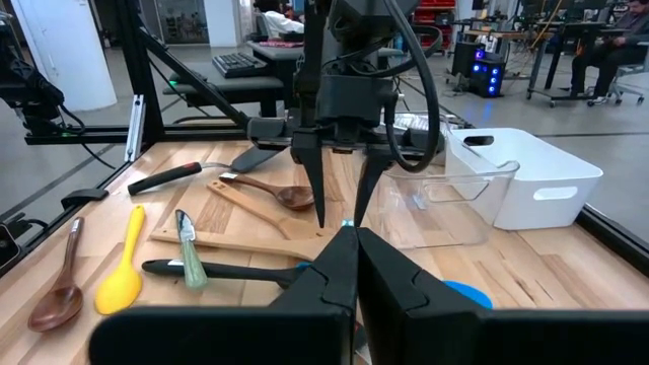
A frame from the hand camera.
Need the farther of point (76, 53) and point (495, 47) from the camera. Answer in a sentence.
Of point (76, 53) and point (495, 47), the more distant from the viewpoint is point (495, 47).

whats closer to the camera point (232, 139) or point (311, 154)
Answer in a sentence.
Comparing point (232, 139) with point (311, 154), the nearer to the camera is point (311, 154).

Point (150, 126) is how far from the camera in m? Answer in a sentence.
The depth of point (150, 126) is 0.73 m.

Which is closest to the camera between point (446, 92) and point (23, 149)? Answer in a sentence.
Looking at point (446, 92) and point (23, 149), what sits nearer the lens is point (23, 149).

